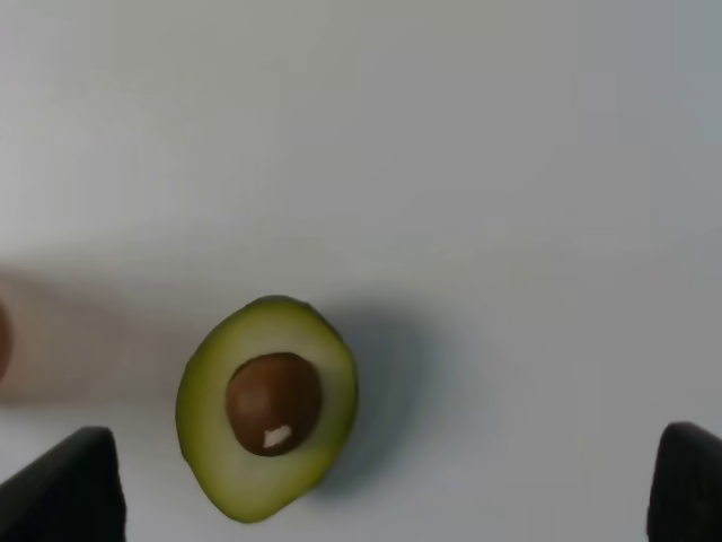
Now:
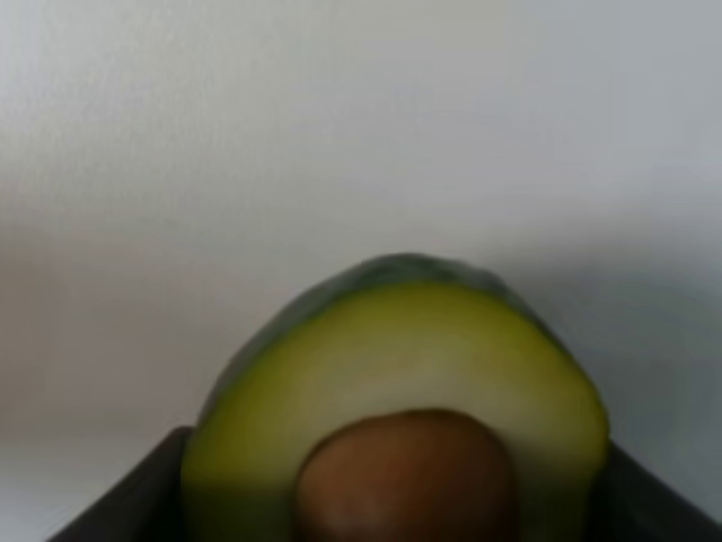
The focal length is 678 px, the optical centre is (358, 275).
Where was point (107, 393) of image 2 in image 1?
[137, 371]
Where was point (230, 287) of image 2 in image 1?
[201, 315]
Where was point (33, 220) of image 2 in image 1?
[111, 285]
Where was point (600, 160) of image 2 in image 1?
[357, 260]
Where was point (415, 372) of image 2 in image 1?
[274, 329]
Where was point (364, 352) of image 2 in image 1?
[256, 321]
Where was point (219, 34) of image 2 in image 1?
[203, 207]
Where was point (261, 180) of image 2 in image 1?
[218, 267]
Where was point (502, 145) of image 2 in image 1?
[319, 253]
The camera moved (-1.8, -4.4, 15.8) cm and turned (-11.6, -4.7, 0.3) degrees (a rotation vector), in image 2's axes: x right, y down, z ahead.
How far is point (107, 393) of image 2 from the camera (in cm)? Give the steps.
Match in image 1: (137, 371)
Lens distortion: small
Corrected for the turn = (137, 371) rotated by (11.6, 4.7, -0.3) degrees = (199, 233)
Disparity in y = 233 − 393 = -160 px
Pixels from centre = 233 − 275 = -42 px
Depth = (focal length × move down − pixels from centre × move ahead) / disparity = (678 × (-4.4) − (-42) × 15.8) / (-160) = (-2983.2 − (-663.6)) / (-160) = -2319.6 / (-160) = 14.5 cm
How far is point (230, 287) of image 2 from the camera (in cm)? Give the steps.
Match in image 1: (201, 315)
Lens distortion: small
Corrected for the turn = (201, 315) rotated by (11.6, 4.7, -0.3) degrees = (258, 178)
Disparity in y = 178 − 287 = -109 px
Pixels from centre = 178 − 275 = -97 px
Depth = (focal length × move down − pixels from centre × move ahead) / disparity = (678 × (-4.4) − (-97) × 15.8) / (-109) = (-2983.2 − (-1532.6)) / (-109) = -1450.6 / (-109) = 13.3 cm
